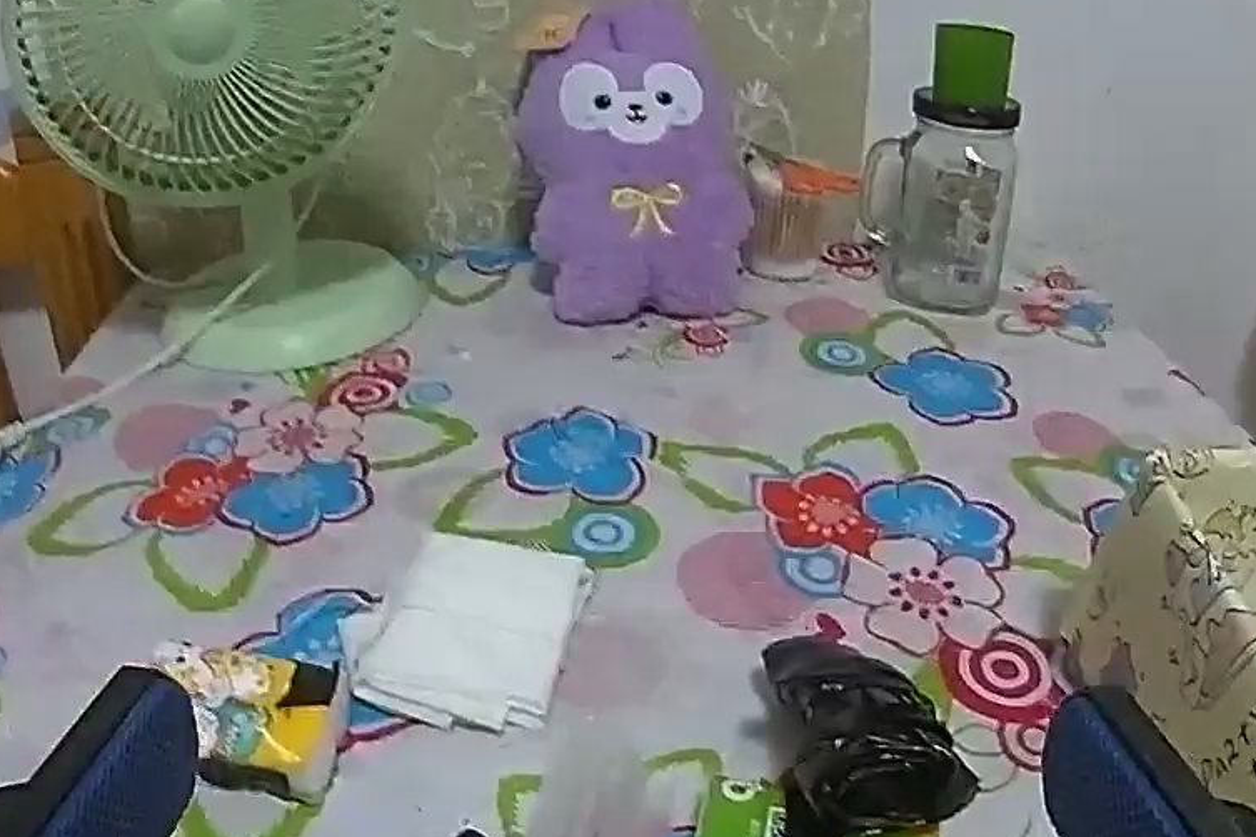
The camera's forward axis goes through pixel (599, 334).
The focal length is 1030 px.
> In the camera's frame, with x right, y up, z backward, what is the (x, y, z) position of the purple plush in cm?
0.6, 16.8, -63.4
